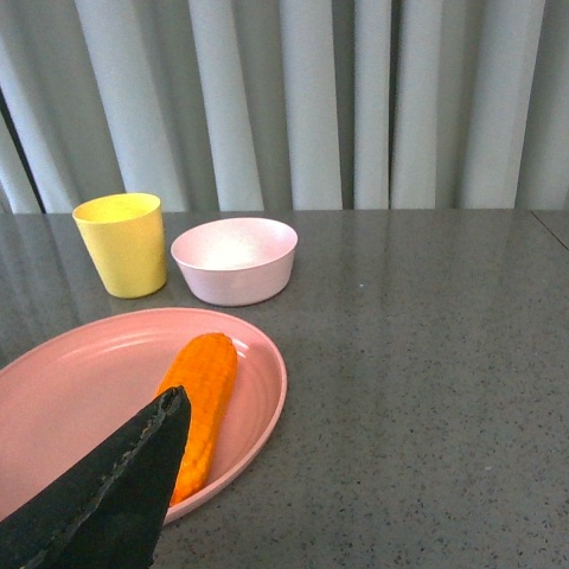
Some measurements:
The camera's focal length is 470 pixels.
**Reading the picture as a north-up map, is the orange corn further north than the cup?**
no

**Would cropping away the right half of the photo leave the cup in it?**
yes

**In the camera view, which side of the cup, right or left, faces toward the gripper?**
right

